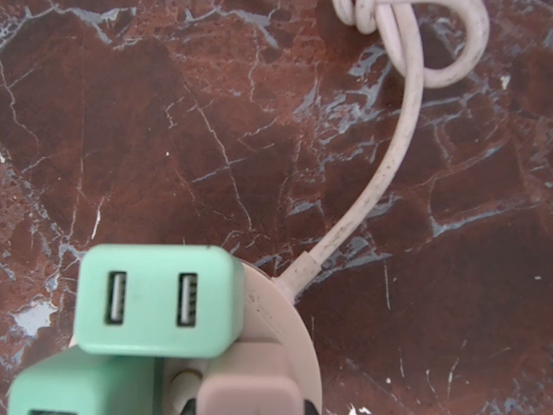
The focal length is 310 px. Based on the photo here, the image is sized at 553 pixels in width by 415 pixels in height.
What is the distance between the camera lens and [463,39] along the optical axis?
0.172m

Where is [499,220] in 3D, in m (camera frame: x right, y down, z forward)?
(0.102, 0.007, 0.157)

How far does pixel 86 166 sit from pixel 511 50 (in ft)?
0.711

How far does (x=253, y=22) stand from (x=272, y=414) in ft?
0.550

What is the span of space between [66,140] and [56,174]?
1.7cm

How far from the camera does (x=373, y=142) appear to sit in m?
0.161

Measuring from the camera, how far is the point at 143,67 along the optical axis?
165 mm

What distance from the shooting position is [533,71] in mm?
170

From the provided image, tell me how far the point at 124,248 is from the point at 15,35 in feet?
0.552

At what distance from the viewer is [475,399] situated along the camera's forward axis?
0.143m

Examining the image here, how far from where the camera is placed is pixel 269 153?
159 millimetres

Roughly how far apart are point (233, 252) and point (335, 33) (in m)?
0.115

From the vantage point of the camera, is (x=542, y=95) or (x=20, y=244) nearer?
(x=20, y=244)

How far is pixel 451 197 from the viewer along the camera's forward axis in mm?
158

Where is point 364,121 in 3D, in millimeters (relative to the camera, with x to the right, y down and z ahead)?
(42, -38, 163)

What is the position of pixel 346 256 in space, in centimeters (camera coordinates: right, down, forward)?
(3.2, 2.2, 15.2)

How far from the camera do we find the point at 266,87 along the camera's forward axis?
0.165 meters

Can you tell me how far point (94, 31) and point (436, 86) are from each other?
176 mm

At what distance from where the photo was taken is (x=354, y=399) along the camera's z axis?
14.1cm
